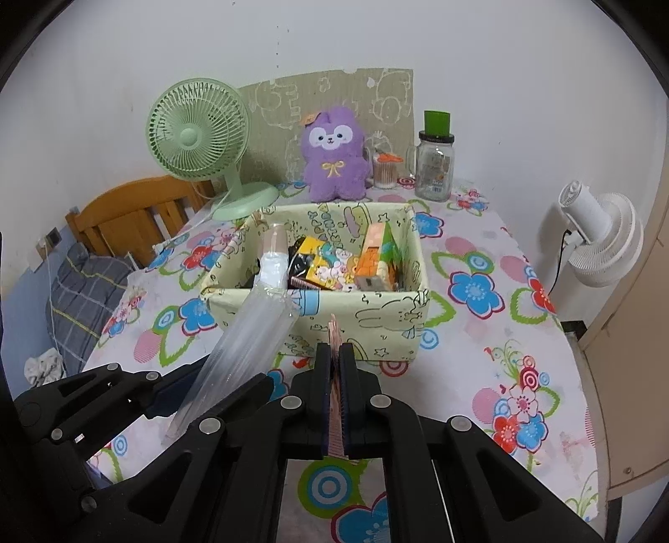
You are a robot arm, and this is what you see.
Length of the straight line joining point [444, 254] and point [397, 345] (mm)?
203
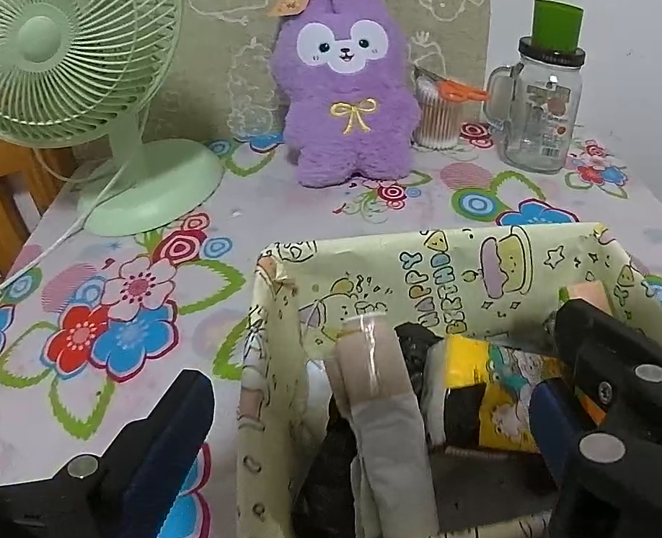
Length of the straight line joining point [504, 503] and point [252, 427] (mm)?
145
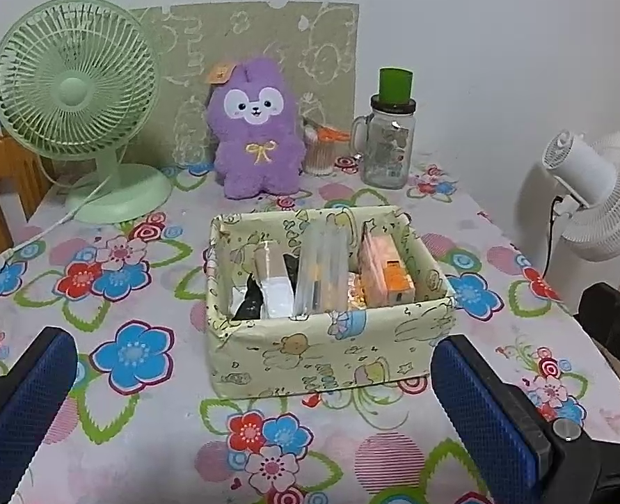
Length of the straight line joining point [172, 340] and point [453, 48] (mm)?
685
